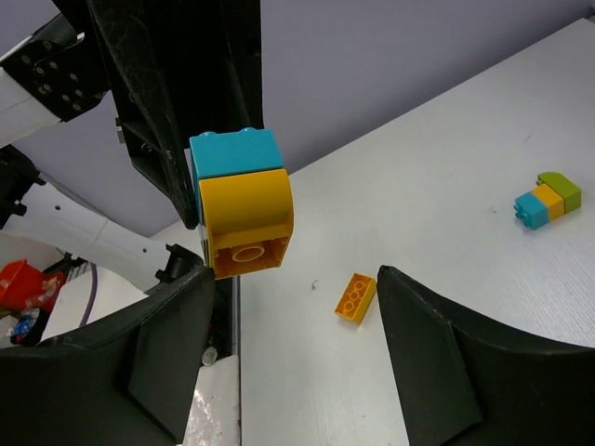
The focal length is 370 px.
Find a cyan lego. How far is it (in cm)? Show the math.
Location: (532, 211)
Edge pixels: (519, 198), (543, 224)
Apparent size = sqrt((543 - 519)^2 + (224 - 198)^2) = 35 px
Physical size ≈ 4.2 cm
Distance from the camera = focal length * physical size / apparent size = 370 * 4.2 / 35 = 44.4 cm
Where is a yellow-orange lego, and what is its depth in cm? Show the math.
Location: (356, 299)
Edge pixels: (346, 319), (368, 276)
Apparent size = sqrt((368 - 346)^2 + (319 - 276)^2) = 48 px
Physical size ≈ 6.5 cm
Distance from the camera = focal length * physical size / apparent size = 370 * 6.5 / 48 = 50.1 cm
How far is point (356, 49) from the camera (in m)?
0.64
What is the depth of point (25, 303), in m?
2.86
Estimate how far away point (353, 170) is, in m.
0.67
